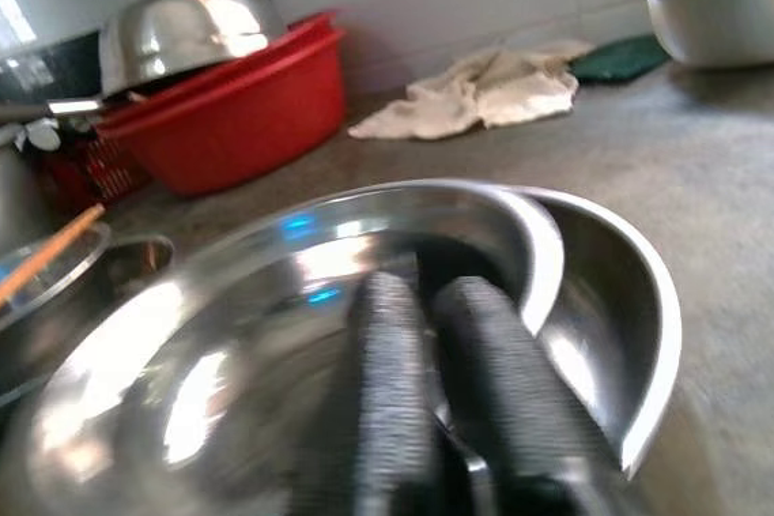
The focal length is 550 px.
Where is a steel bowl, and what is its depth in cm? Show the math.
Pixel: (169, 34)
Opposite edges: (100, 56), (271, 4)
Apparent span = √((271 − 100)² + (56 − 4)²) = 179 px
Real span ≈ 17.0 cm
Distance from the camera = focal length × real span / apparent span = 550 × 17.0 / 179 = 52.2 cm
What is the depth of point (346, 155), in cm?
48.0
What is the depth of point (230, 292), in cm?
21.7
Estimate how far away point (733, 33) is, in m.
0.308
